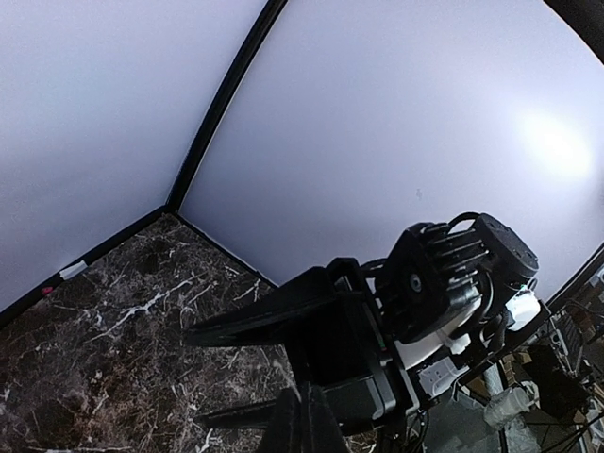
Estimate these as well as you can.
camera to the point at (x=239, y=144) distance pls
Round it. I'd estimate 77 cm.
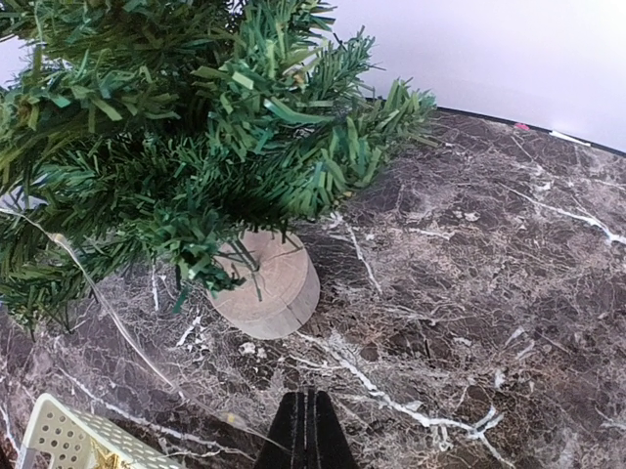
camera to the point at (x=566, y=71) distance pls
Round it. I'd estimate 29 cm.
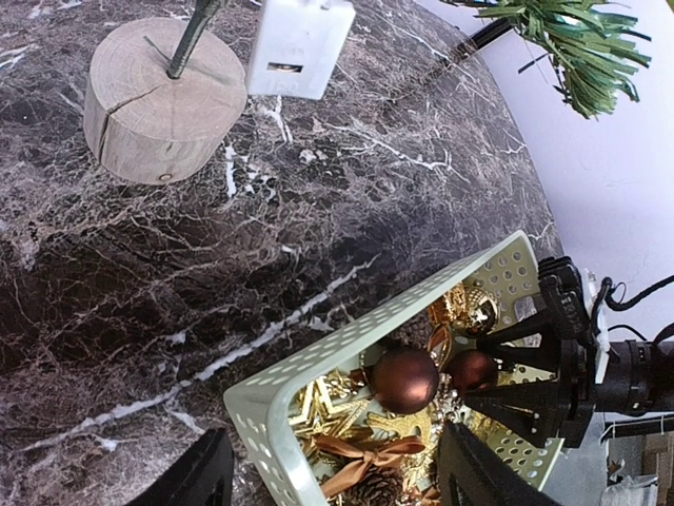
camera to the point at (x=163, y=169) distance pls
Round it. I'd estimate 18 cm.
